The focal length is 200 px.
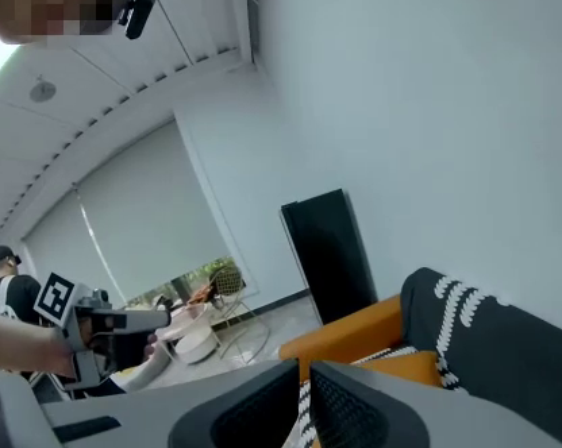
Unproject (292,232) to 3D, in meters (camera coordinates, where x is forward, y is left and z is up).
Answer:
(1.180, -0.065, -0.050)

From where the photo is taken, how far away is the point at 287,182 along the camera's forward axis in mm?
1948

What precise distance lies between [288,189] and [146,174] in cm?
157.3

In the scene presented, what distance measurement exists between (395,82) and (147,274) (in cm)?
274.2

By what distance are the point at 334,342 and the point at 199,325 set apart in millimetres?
1709

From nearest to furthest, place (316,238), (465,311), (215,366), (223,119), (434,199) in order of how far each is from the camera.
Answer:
1. (465,311)
2. (434,199)
3. (316,238)
4. (215,366)
5. (223,119)

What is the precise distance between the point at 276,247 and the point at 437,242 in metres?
1.590

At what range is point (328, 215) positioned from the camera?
3.878 feet

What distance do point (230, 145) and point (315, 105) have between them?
105.1cm

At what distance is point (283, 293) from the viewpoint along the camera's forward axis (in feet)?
6.858

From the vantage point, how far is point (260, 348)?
1564 mm

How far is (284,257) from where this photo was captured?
2.036 m

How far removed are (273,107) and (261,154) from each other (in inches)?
18.94

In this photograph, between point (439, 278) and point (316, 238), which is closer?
point (439, 278)

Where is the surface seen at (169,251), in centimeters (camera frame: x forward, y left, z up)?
(218.4, 125.5, -28.0)

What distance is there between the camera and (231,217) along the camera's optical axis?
201.5 centimetres

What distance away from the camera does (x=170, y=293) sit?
7.480 feet

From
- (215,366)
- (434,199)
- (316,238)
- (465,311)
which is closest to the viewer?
(465,311)

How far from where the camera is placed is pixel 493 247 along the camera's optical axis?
0.333 m

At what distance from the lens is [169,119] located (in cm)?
204.9

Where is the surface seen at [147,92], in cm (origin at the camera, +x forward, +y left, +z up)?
(183.4, 138.1, 138.0)

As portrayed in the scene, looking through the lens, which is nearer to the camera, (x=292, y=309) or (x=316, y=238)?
(x=316, y=238)

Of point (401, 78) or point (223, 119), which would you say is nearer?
point (401, 78)
